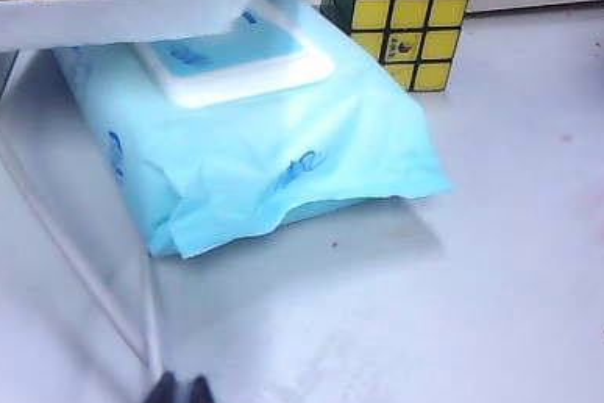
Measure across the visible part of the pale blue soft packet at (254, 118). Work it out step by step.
True size ≈ 11.5 cm
Endpoints: (107, 163), (391, 78)
Apparent size = sqrt((391 - 107)^2 + (163 - 78)^2) = 296 px
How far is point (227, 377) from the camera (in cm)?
22.8
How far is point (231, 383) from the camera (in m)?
0.226
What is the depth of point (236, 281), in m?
0.258
